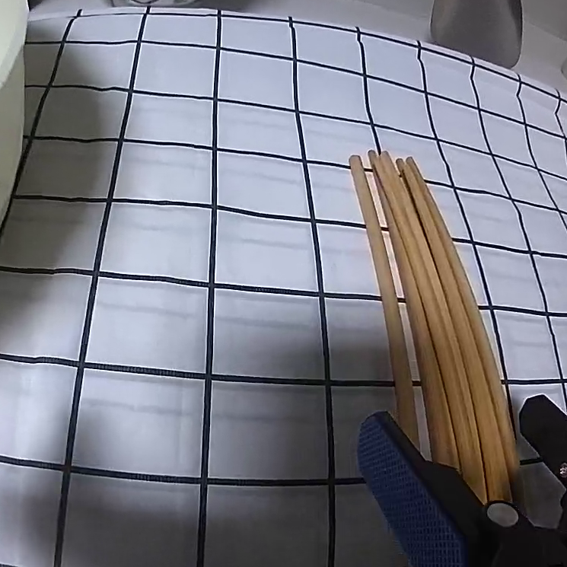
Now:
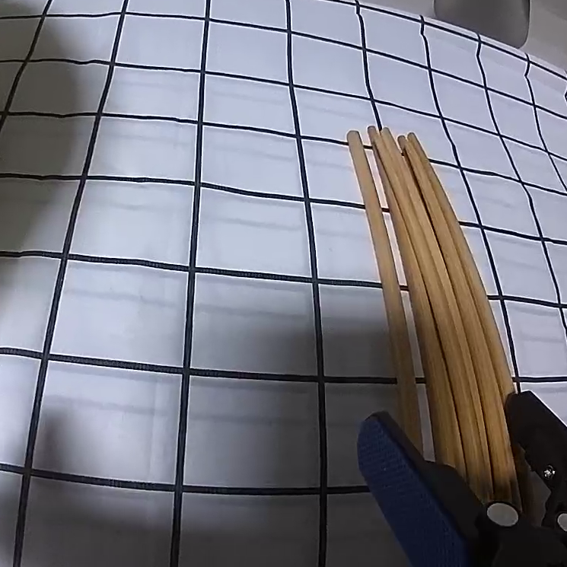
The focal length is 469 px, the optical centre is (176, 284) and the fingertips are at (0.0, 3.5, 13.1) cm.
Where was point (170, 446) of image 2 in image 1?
[196, 443]
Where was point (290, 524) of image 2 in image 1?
[301, 512]
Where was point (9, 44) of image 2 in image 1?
[32, 69]
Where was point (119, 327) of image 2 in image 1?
[147, 338]
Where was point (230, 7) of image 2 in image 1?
[240, 35]
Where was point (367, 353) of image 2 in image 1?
[369, 359]
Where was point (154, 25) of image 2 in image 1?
[169, 53]
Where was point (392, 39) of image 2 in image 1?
[390, 64]
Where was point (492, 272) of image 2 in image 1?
[482, 284]
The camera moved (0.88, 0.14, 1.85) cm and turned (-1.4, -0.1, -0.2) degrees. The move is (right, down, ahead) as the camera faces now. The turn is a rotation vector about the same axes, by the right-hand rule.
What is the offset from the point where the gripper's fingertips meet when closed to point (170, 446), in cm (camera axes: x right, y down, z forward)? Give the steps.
Same point in image 1: (196, 443)
Lens distortion: small
Without the rotation = (196, 443) rotated by (1.4, 0.1, 0.2) degrees = (196, 430)
Shift in x = 196 - 170 = 26 px
Pixels from centre = 196 - 176 = 20 px
Depth = (focal length × move right - pixels from centre × move ahead) / shift = (469 × 0.88 - 20 × 1.85) / 26 = (412.72 - 37) / 26 = 375.72 / 26 = 14.5 cm
Right of the camera ≈ -0.2 cm
Down from the camera ≈ 5.2 cm
Offset = (right, down, depth) - fingertips = (-0.2, 5.2, 14.5) - (0.0, 3.5, 13.1) = (-0.2, 1.7, 1.4) cm
Between the fingers? no
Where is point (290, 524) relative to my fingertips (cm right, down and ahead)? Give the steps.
Same point in image 1: (301, 512)
Lens distortion: significant, but it mostly cancels in the depth
Without the rotation = (301, 512) rotated by (1.4, 0.1, 0.2) degrees = (300, 499)
Shift in y = 499 - 524 = -25 px
Pixels from centre = 499 - 284 = 215 px
Depth = (focal length × move down - pixels from centre × move ahead) / shift = (469 × 0.14 - 215 × 1.85) / (-25) = (65.66 - 397.75) / (-25) = -332.09 / (-25) = 13.3 cm
Right of the camera ≈ 3.7 cm
Down from the camera ≈ 7.7 cm
Offset = (right, down, depth) - fingertips = (3.7, 7.7, 13.3) - (0.0, 3.5, 13.1) = (3.7, 4.2, 0.2) cm
Between the fingers? no
